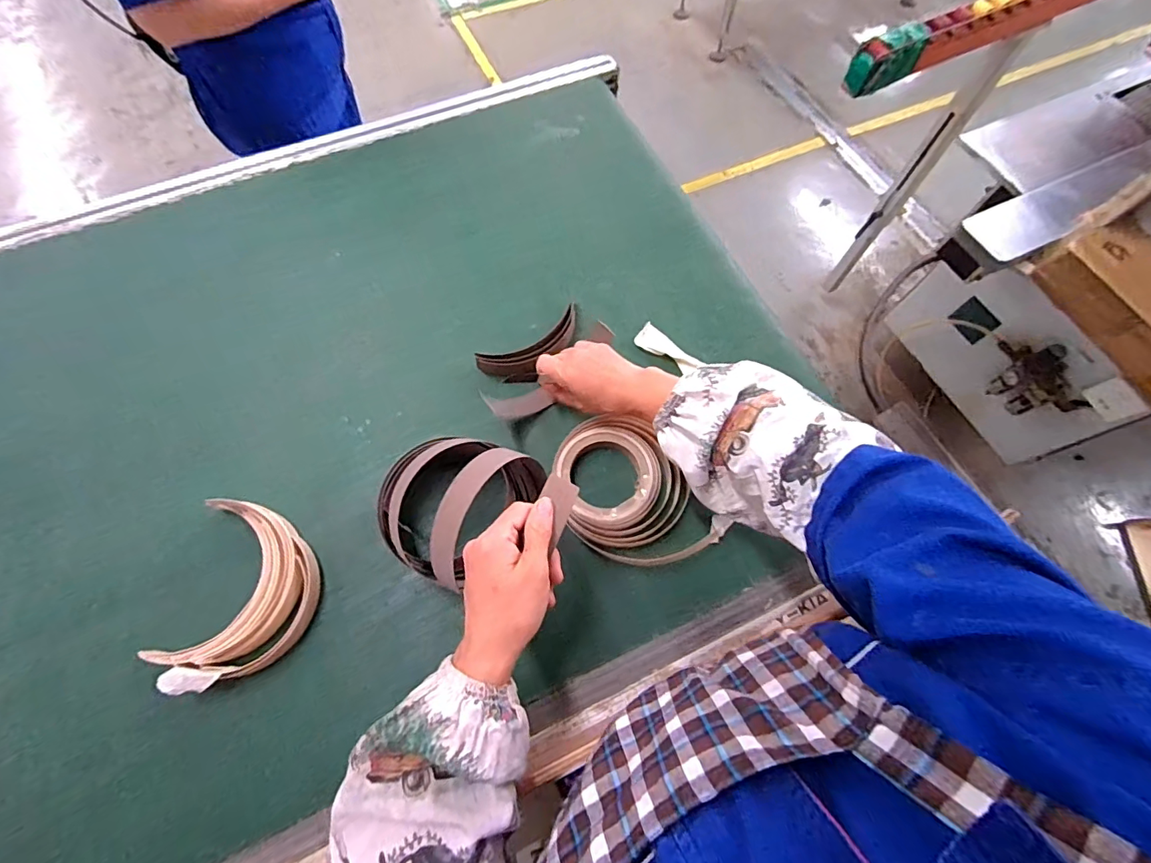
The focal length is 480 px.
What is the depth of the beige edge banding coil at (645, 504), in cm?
51.4
